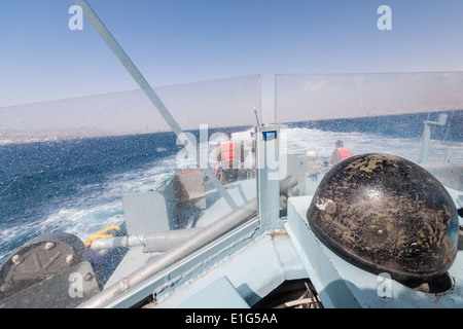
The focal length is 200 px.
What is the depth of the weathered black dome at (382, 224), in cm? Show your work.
Edge pixels: (306, 216), (458, 216)
True size ≈ 30.2 cm
Size in the image = 458 - 306 = 152 px
Distance = focal length * true size / size in the image = 200 * 30.2 / 152 = 39.7 cm
